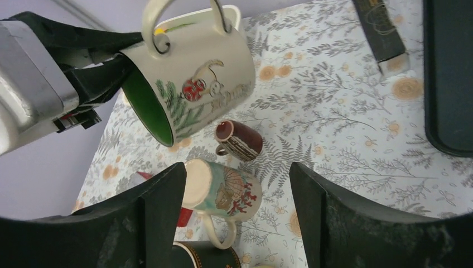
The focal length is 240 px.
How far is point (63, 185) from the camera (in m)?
0.79
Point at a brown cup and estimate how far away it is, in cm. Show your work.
Position in the image: (239, 139)
Edges: (234, 156), (242, 123)
Span in pixels = √((242 − 234)² + (156 − 123)²) = 34 px
Physical span ≈ 6.2 cm
Distance = focal length × physical span / span in pixels = 240 × 6.2 / 34 = 43.8 cm
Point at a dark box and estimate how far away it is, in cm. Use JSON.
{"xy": [388, 48], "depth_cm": 35.9}
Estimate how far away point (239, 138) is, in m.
0.42
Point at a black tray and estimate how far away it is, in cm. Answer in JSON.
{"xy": [447, 14], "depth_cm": 37.6}
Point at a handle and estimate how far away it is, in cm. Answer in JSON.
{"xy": [158, 44], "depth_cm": 19.0}
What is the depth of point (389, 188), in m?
0.34
